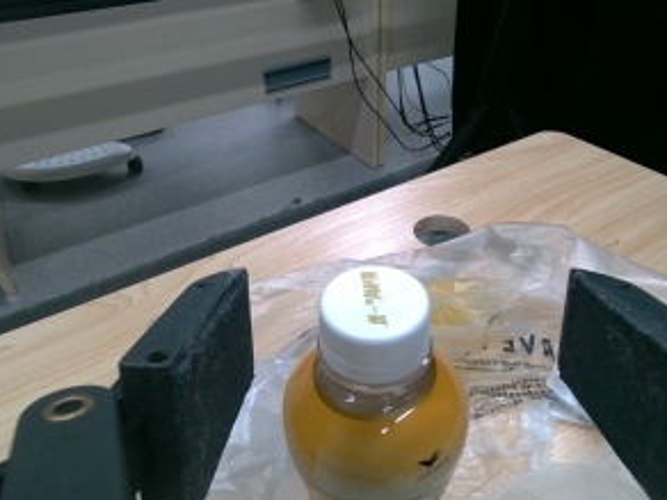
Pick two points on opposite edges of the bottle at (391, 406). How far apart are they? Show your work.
Real span ≈ 5.5 cm
Opposite edges: (284, 406), (467, 406)
Apparent span = 467 − 284 = 183 px
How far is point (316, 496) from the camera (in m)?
0.15
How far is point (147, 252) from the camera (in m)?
1.41
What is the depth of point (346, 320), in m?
0.12
